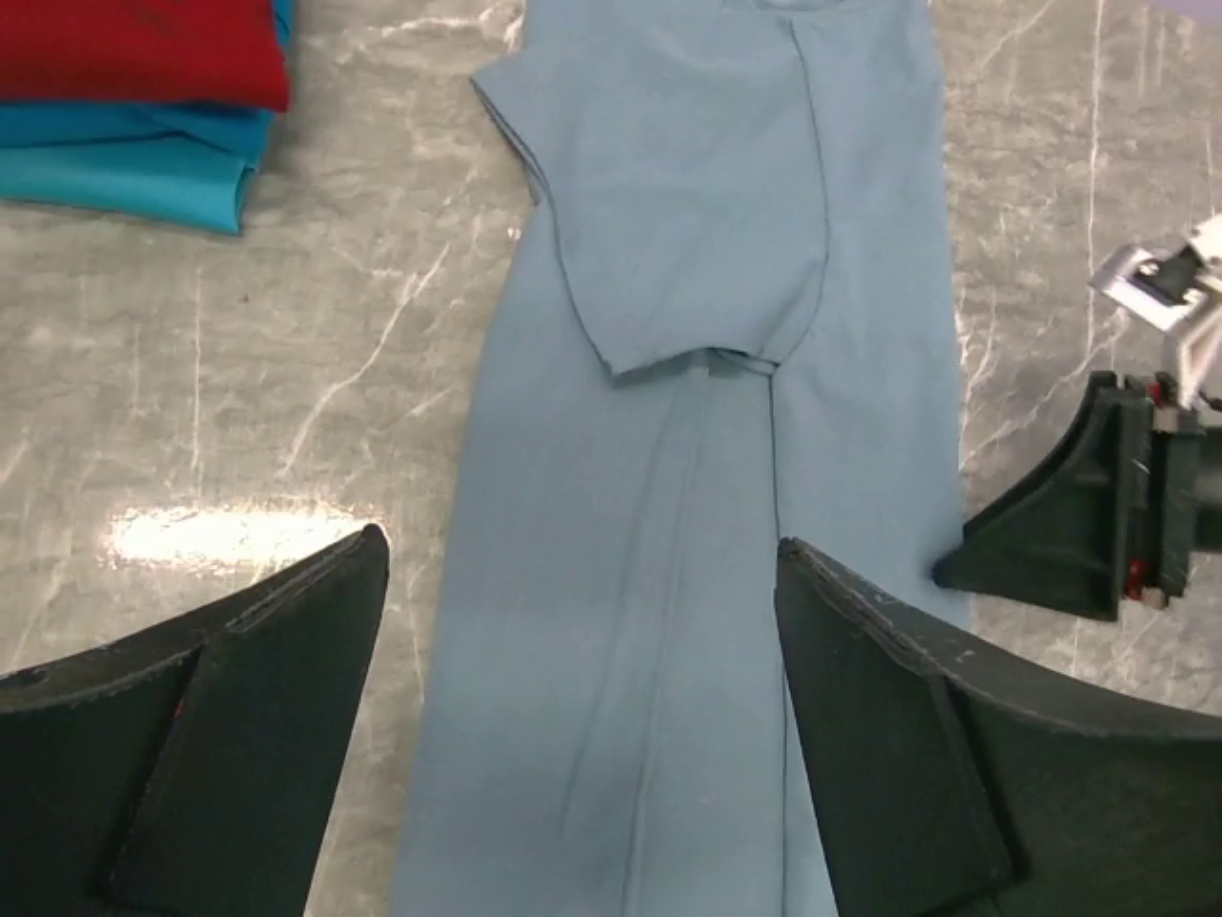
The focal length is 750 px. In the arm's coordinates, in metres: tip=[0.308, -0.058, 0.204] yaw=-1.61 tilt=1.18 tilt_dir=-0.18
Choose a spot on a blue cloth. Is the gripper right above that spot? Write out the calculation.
Blue cloth: at (718, 371)
Spot straight below the gripper: (457, 616)
Error right in the picture ≈ 0.125 m
Error up in the picture ≈ 0.128 m
Picture right, in the arm's axes = (cos(yaw), sin(yaw)) = (cos(-1.61), sin(-1.61)) = (-0.039, -0.999)
Picture up, in the arm's axes = (-sin(yaw), cos(yaw)) = (0.999, -0.039)
Move = error right · picture right + error up · picture up = 0.125 · (-0.039, -0.999) + 0.128 · (0.999, -0.039) = (0.123, -0.130) m
Target = tip + move = (0.308, -0.058) + (0.123, -0.130) = (0.431, -0.188) m
Distance to move = √(0.123² + (-0.130)²) = 0.179 m
Lined up (within 0.02 m)? 0.179 ≥ 0.02, so no
